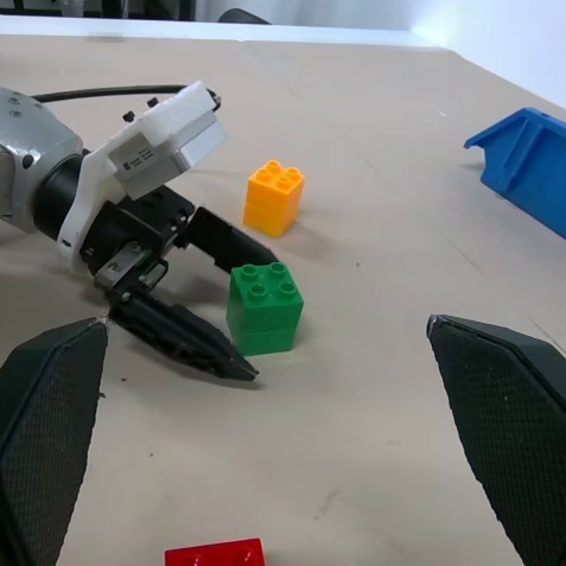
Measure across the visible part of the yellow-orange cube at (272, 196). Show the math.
Actual size ≈ 4.9 cm
Edge pixels: (264, 234), (280, 164)
Apparent size = √((280 - 264)² + (234 - 164)²) = 72 px
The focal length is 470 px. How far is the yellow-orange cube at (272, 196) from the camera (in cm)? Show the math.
Depth = focal length · actual size / apparent size = 470 · 4.9 / 72 = 32.0 cm
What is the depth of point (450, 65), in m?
0.73
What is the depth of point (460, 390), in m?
0.09
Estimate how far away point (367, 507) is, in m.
0.19
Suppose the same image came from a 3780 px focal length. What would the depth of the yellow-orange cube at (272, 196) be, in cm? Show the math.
Depth = focal length · actual size / apparent size = 3780 · 4.9 / 72 = 257.2 cm
